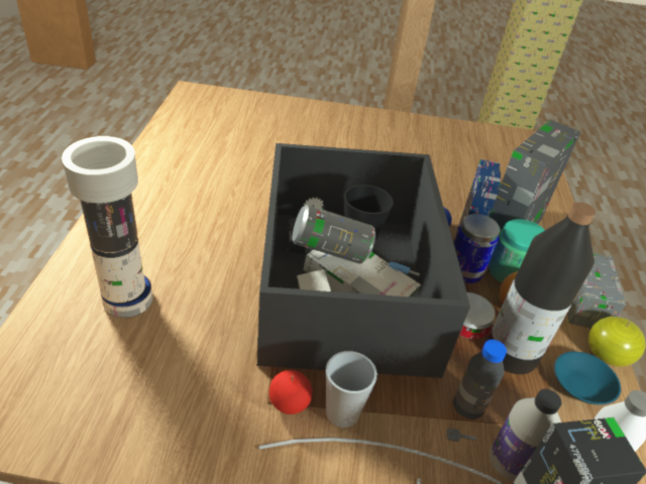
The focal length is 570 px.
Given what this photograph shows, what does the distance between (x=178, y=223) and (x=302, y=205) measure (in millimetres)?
258

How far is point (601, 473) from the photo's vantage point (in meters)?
0.618

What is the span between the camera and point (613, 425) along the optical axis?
0.666m

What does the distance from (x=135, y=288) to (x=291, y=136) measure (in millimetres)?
669

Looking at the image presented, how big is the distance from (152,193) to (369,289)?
57.0 centimetres

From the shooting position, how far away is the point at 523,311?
878 mm

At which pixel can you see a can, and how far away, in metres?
(333, 234), 0.902 metres

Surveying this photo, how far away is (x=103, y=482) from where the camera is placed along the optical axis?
0.752 m

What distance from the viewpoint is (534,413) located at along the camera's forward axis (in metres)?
0.749

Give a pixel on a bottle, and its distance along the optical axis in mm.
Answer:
[524,432], 754 mm

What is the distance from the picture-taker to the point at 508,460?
0.799m

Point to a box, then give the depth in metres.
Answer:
(534, 174), 1.063 metres

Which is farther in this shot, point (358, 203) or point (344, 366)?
point (358, 203)

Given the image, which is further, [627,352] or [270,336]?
[627,352]

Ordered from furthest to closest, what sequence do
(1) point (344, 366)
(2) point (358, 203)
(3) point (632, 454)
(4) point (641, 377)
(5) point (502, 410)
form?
(4) point (641, 377)
(2) point (358, 203)
(5) point (502, 410)
(1) point (344, 366)
(3) point (632, 454)

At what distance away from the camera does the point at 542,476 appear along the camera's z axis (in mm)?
685

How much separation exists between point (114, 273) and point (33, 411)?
0.230 metres

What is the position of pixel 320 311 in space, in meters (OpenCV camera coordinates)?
(-0.004, 0.100, 0.831)

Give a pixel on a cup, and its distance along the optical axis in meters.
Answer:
[349, 378], 0.855 meters

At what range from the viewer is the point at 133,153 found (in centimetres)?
80.3

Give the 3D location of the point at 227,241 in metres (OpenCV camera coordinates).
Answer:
(-0.190, -0.001, 1.137)
